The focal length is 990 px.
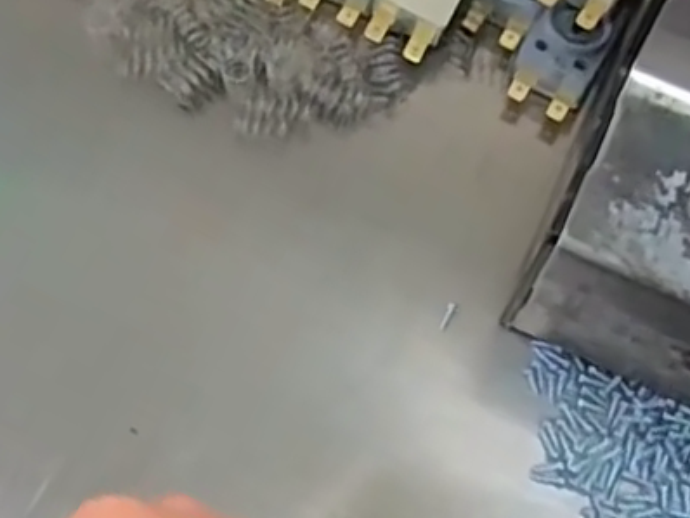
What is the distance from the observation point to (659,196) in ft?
0.784

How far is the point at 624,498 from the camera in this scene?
0.955ft

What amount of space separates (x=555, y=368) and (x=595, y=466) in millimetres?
31

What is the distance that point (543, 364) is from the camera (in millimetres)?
304

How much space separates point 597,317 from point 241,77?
144 mm

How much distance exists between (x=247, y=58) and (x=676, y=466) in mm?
187

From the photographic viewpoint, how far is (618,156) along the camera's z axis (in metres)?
0.243

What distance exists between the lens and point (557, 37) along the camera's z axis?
1.070ft

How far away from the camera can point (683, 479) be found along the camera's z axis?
29.2 centimetres

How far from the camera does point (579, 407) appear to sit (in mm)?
299

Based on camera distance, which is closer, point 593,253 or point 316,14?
point 593,253

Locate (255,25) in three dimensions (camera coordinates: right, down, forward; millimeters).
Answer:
(-31, -81, 342)

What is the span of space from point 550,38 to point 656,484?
14.6 cm

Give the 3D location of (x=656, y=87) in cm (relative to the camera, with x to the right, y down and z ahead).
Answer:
(8.0, -4.4, 24.9)

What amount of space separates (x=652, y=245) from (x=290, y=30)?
0.162 meters

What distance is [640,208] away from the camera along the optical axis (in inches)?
9.36

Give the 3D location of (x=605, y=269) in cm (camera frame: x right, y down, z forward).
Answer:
(6.3, 0.2, 23.5)

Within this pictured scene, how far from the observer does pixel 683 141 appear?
0.801 ft
